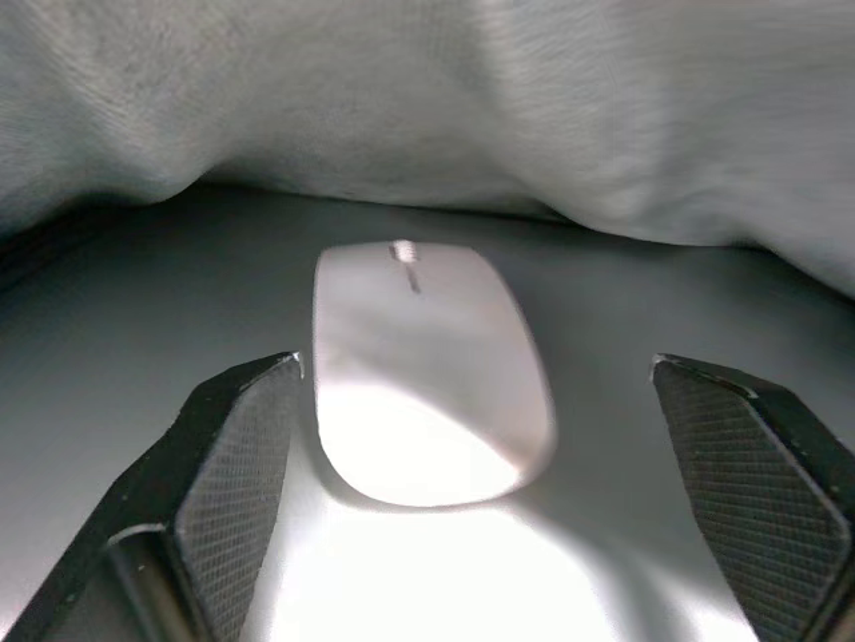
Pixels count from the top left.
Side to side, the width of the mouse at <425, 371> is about 56 millimeters.
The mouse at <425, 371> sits 124 millimeters from the camera.
